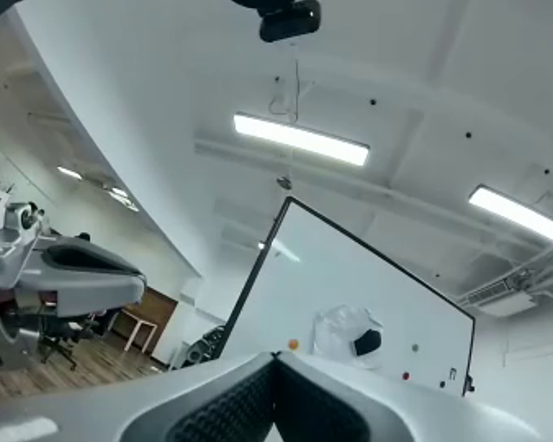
[INFO] depth at the point at (350, 13) (m): 1.75
[INFO] est. distance the point at (350, 13) to the point at (321, 87) (m): 0.83
[INFO] depth reading for the point at (125, 370) (m): 2.97
[INFO] measured depth of the point at (339, 257) (m): 0.86
[INFO] the point at (350, 244) depth value (m): 0.90
[INFO] the point at (350, 244) → the point at (314, 46) length (m): 2.18
